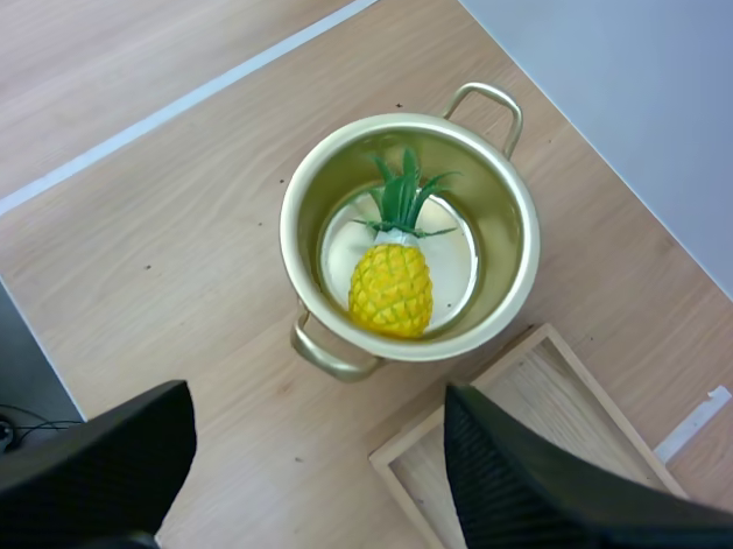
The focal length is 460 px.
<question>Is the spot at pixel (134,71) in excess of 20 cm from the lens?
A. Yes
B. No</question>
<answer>A</answer>
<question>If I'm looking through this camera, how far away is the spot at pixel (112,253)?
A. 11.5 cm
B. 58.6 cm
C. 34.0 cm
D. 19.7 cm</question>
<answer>C</answer>
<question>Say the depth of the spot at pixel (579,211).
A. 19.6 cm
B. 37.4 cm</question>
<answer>B</answer>
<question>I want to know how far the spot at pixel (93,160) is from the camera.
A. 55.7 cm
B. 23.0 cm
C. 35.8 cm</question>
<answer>C</answer>
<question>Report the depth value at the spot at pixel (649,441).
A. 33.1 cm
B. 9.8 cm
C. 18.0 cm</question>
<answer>A</answer>
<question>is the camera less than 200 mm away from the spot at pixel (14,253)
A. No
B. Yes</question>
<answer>A</answer>
